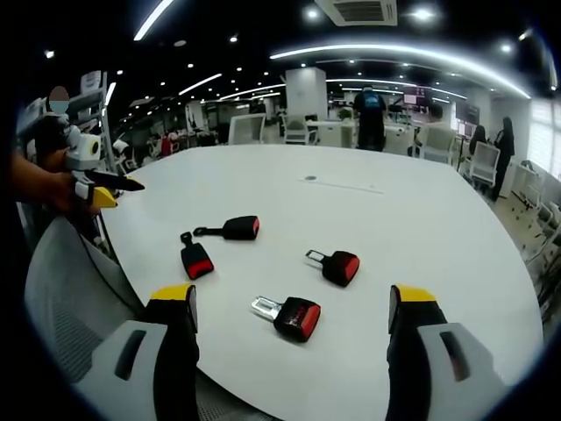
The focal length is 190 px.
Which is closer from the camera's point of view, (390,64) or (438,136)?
(438,136)

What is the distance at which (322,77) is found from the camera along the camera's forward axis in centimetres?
452.4

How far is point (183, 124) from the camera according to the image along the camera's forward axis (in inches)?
215.97

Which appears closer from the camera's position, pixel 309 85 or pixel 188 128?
pixel 309 85

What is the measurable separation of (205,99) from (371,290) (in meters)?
7.551

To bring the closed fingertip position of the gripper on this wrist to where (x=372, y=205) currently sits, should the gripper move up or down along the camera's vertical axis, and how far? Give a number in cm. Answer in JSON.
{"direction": "up", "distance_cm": 6.2}

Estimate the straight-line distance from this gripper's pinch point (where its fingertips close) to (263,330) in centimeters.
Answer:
13.0

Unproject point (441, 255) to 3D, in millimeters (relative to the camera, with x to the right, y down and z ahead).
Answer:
(310, 100, 266)

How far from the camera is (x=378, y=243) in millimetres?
332

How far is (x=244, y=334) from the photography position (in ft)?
0.639

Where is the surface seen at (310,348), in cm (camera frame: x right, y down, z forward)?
(2.9, 17.2, 17.3)

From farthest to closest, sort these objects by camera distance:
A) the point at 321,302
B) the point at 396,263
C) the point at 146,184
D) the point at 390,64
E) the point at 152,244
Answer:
the point at 390,64 → the point at 146,184 → the point at 152,244 → the point at 396,263 → the point at 321,302

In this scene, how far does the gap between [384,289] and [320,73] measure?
589.2 cm

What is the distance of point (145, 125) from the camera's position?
449.7 centimetres

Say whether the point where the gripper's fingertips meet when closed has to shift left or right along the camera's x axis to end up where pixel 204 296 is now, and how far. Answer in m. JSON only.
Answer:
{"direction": "left", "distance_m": 0.135}

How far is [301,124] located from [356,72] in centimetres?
381.3

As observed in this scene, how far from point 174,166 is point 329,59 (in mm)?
5236

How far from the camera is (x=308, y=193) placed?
55.2 centimetres

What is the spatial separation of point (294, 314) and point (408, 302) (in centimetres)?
15.8

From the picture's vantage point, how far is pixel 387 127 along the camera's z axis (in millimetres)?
2847

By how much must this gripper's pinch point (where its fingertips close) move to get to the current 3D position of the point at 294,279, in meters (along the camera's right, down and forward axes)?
(0.007, 0.055, 0.153)

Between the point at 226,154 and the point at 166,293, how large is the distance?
50.01 inches

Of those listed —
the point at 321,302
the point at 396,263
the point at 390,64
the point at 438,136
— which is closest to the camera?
the point at 321,302

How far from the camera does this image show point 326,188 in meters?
0.577

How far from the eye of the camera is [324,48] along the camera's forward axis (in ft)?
11.151

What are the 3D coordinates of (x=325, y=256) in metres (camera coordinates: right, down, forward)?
(0.065, 0.085, 0.299)

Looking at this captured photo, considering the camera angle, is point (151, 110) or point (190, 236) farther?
point (151, 110)
